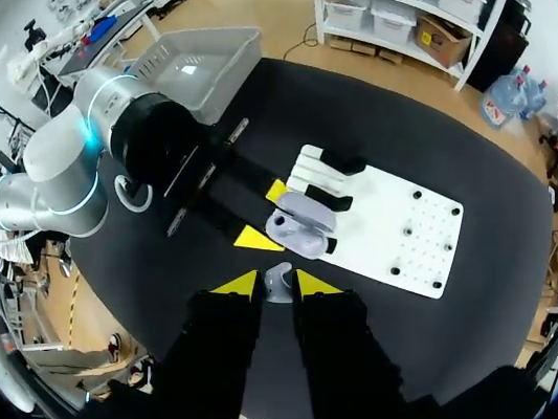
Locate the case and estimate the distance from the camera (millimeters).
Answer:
(303,223), 165 millimeters

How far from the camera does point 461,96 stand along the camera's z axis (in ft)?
3.453

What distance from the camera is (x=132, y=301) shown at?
1.121ft

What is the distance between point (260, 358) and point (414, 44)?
1.854m

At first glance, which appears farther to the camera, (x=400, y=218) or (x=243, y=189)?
(x=243, y=189)

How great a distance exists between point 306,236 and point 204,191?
0.319ft

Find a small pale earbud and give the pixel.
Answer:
(277, 277)

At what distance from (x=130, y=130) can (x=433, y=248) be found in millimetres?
387

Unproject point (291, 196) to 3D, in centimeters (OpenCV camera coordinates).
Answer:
(0.9, -0.9, 16.1)

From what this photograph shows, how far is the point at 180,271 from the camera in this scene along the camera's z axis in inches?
13.29

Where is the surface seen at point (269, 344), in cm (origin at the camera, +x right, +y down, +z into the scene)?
(-1.5, 20.6, 29.3)

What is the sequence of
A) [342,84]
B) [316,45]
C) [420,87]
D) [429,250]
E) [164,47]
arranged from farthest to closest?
[316,45], [420,87], [164,47], [342,84], [429,250]

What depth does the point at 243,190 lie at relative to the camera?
35.0cm

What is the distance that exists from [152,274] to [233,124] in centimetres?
31.9

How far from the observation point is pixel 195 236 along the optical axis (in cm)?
34.7

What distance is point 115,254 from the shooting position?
1.212 feet

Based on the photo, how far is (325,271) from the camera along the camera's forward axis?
0.303 m

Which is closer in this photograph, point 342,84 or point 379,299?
point 379,299

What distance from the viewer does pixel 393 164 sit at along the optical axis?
0.320 metres
